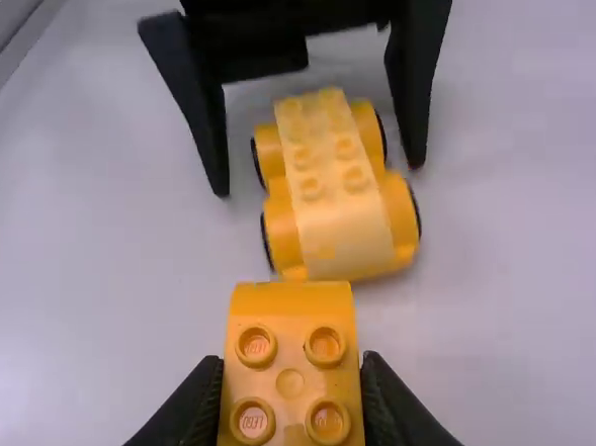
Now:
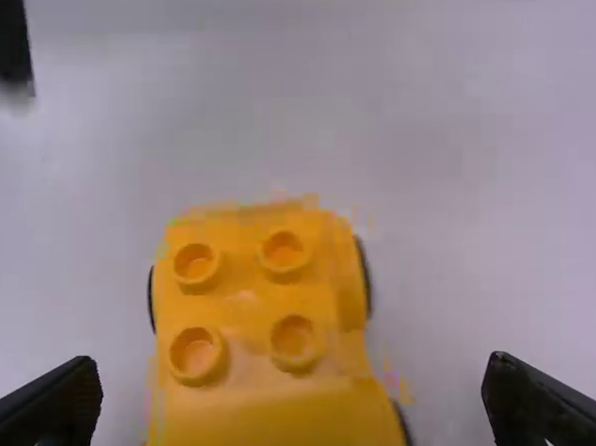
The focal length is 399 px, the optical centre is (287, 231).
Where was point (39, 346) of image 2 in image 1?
[196, 196]
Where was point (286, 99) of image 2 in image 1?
[352, 46]
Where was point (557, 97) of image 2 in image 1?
[574, 22]
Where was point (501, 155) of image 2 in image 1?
[520, 66]
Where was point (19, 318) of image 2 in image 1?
[181, 183]
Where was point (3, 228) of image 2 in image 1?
[163, 137]
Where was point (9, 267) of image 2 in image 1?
[171, 158]
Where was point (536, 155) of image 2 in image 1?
[550, 64]
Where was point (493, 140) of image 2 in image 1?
[514, 57]
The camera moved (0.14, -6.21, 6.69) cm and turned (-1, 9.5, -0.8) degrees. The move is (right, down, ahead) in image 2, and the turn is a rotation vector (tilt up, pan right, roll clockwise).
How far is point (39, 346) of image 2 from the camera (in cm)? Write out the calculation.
Match in image 1: (196, 196)
Lens distortion: small
Corrected for the turn = (196, 196) rotated by (1, -9.5, 0.8) degrees = (123, 185)
Parallax in y = 185 - 346 = -161 px
Pixels from centre = 185 - 231 = -46 px
Depth = (focal length * move down - pixels from centre * move ahead) / parallax = (399 * (-6.21) - (-46) * 6.69) / (-161) = (-2477.79 - (-307.74)) / (-161) = -2170.05 / (-161) = 13.5 cm
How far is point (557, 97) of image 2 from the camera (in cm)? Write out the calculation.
Match in image 1: (574, 22)
Lens distortion: small
Corrected for the turn = (574, 22) rotated by (1, -9.5, 0.8) degrees = (488, 37)
Parallax in x = 488 - 557 = -69 px
Pixels from centre = 488 - 287 = 201 px
Depth = (focal length * move right - pixels from centre * move ahead) / parallax = (399 * 0.14 - 201 * 6.69) / (-69) = (55.86 - 1344.69) / (-69) = -1288.83 / (-69) = 18.7 cm
